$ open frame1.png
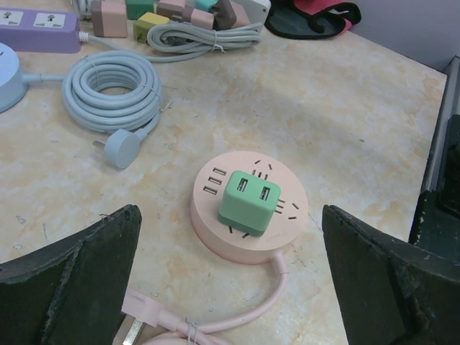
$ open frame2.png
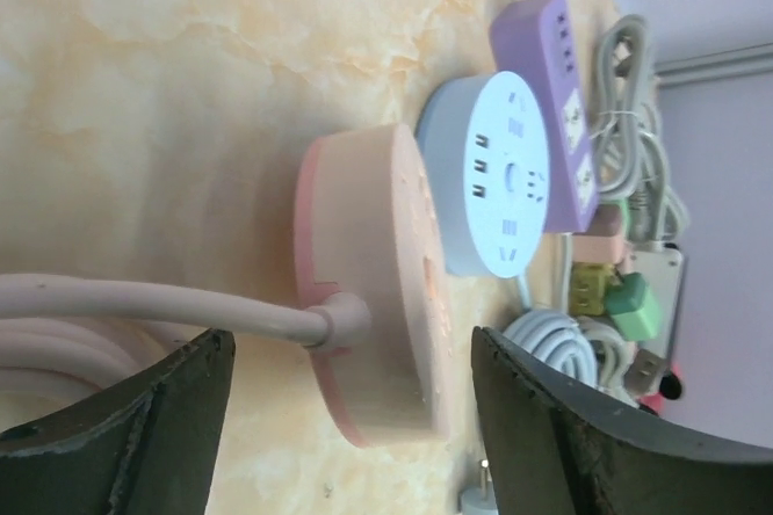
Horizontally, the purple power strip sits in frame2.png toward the right.
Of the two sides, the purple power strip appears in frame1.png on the left.
